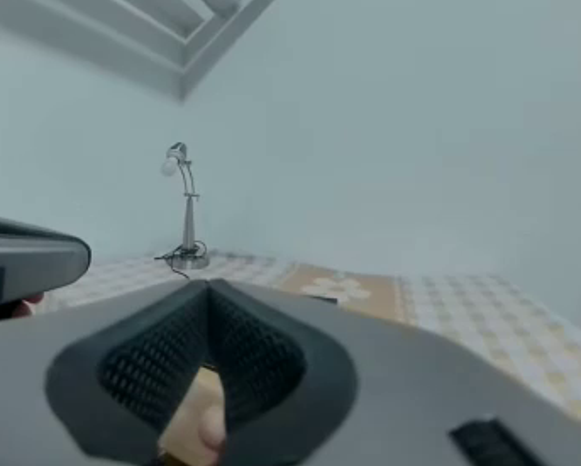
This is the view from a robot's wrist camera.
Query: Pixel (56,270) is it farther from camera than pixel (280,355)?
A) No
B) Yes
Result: B
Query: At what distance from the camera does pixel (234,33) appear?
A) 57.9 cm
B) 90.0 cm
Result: B
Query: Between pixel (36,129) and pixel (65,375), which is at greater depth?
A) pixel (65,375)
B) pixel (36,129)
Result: B
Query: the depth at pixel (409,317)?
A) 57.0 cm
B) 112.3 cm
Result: A
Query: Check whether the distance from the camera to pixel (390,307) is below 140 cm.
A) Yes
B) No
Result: A
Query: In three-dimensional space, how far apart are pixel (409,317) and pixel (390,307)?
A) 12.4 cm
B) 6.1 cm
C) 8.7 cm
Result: B
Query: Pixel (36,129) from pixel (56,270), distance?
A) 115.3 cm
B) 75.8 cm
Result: B
